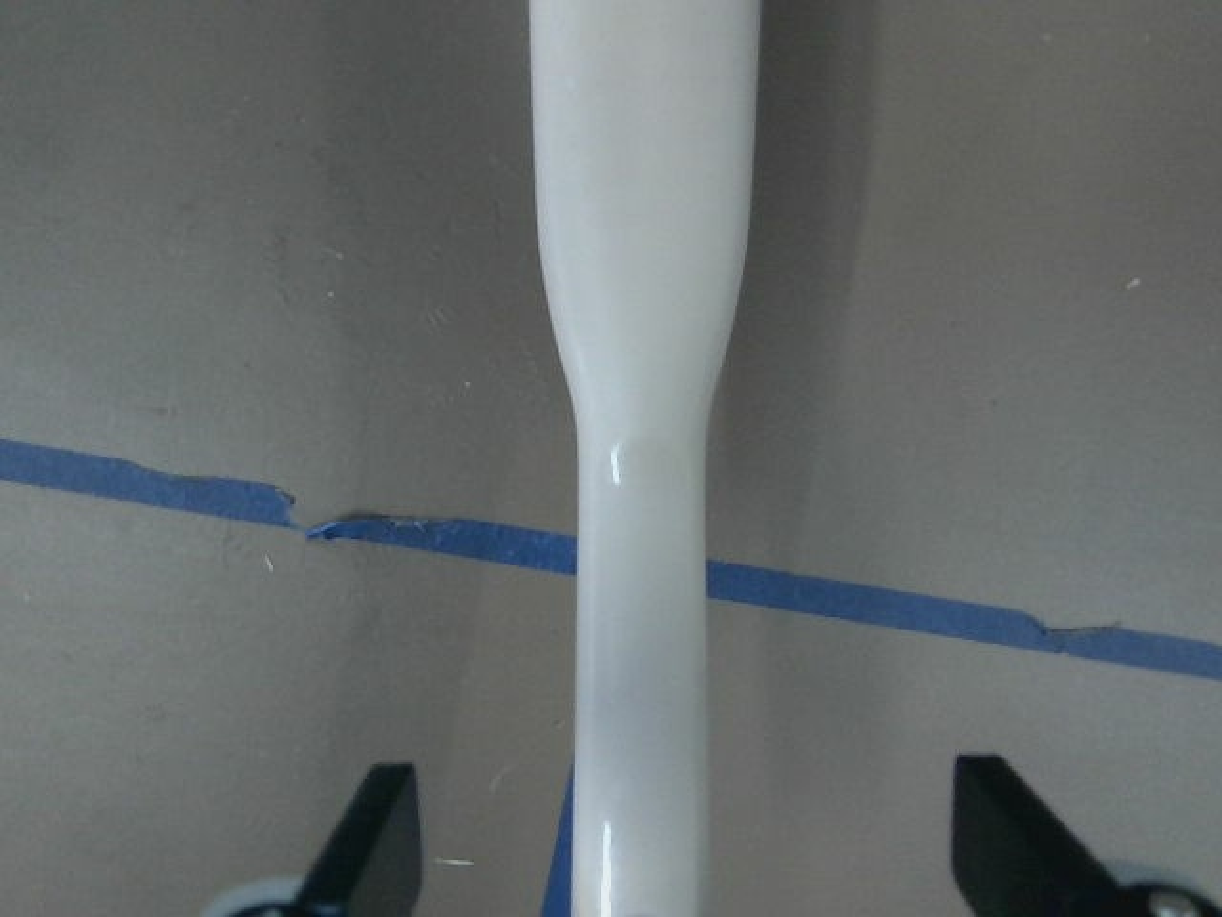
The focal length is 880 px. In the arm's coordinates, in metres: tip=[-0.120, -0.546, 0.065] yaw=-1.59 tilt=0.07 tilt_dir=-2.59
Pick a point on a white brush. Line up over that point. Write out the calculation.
White brush: at (642, 85)
Where the gripper would land: (682, 784)
Offset right in the image ≈ -0.005 m
Offset up in the image ≈ 0.122 m
Image right, in the arm's axes = (cos(yaw), sin(yaw)) = (cos(-1.59), sin(-1.59)) = (-0.019, -1.000)
Image up, in the arm's axes = (-sin(yaw), cos(yaw)) = (1.000, -0.019)
Move = offset right × image right + offset up × image up = -0.005 × (-0.019, -1.000) + 0.122 × (1.000, -0.019) = (0.122, 0.003) m
Target = tip + move = (-0.120, -0.546) + (0.122, 0.003) = (0.002, -0.543) m
Distance to move = √(0.122² + 0.003²) = 0.122 m
Already lined up (within 0.02 m)? 0.122 ≥ 0.02, so no
